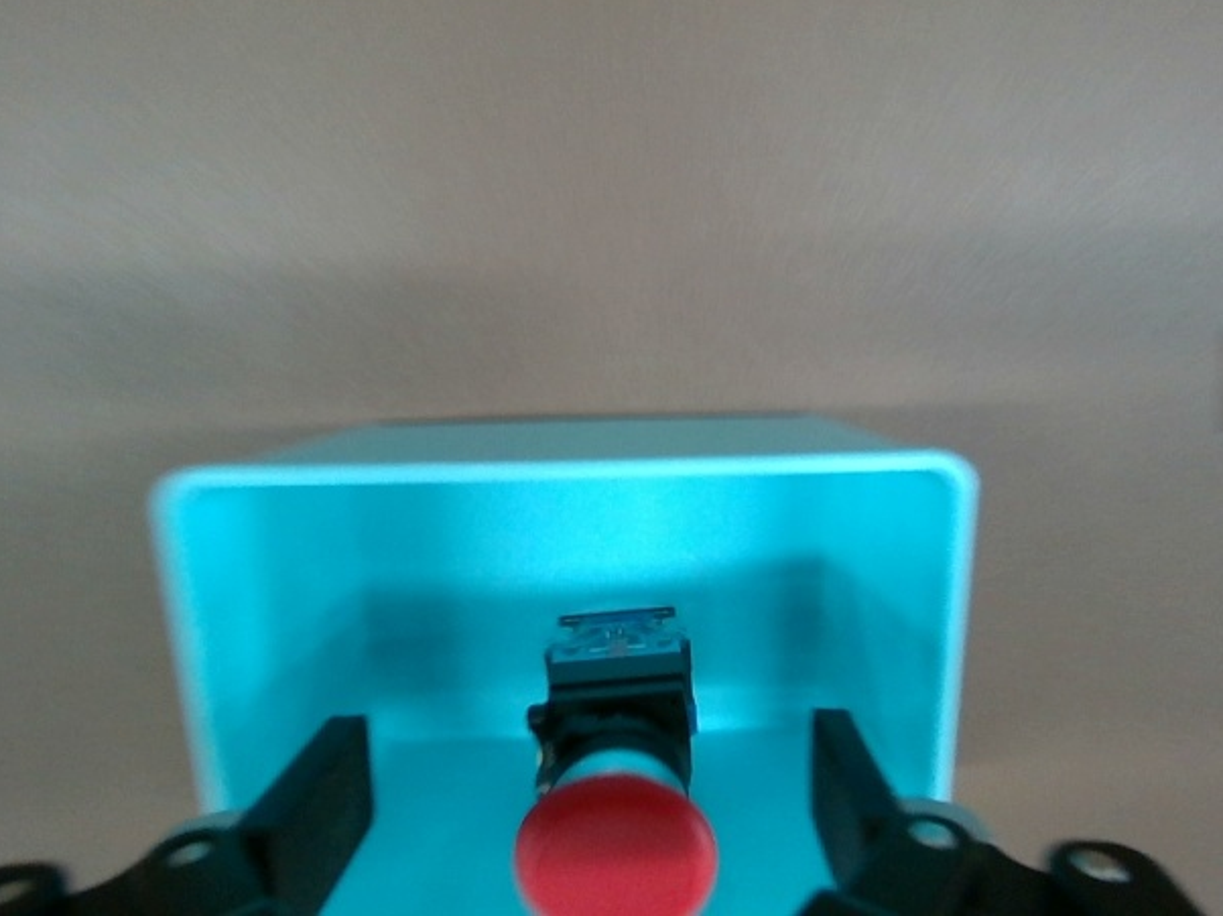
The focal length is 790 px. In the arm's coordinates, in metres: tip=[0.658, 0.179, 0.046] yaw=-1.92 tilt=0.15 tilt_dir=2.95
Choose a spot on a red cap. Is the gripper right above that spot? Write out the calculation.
Red cap: pixel (612, 843)
Spot straight below the gripper: (594, 734)
Error right in the picture ≈ 0.004 m
Error up in the picture ≈ -0.007 m
Picture right, in the arm's axes = (cos(yaw), sin(yaw)) = (cos(-1.92), sin(-1.92)) = (-0.342, -0.940)
Picture up, in the arm's axes = (-sin(yaw), cos(yaw)) = (0.940, -0.342)
Move = error right × picture right + error up × picture up = 0.004 × (-0.342, -0.940) + (-0.007) × (0.940, -0.342) = (-0.008, -0.001) m
New position = tip + move = (0.658, 0.179) + (-0.008, -0.001) = (0.650, 0.178) m
Length of the move = √((-0.008)² + (-0.001)²) = 0.008 m
Lined up (within 0.02 m)? 0.008 < 0.02, so yes
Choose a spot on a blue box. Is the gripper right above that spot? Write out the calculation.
Blue box: pixel (382, 571)
Spot straight below the gripper: (594, 734)
Error right in the picture ≈ -0.060 m
Error up in the picture ≈ 0.013 m
Picture right, in the arm's axes = (cos(yaw), sin(yaw)) = (cos(-1.92), sin(-1.92)) = (-0.342, -0.940)
Picture up, in the arm's axes = (-sin(yaw), cos(yaw)) = (0.940, -0.342)
Move = error right × picture right + error up × picture up = -0.060 × (-0.342, -0.940) + 0.013 × (0.940, -0.342) = (0.033, 0.052) m
New position = tip + move = (0.658, 0.179) + (0.033, 0.052) = (0.691, 0.231) m
Length of the move = √(0.033² + 0.052²) = 0.062 m
Lined up (within 0.02 m)? 0.062 ≥ 0.02, so no
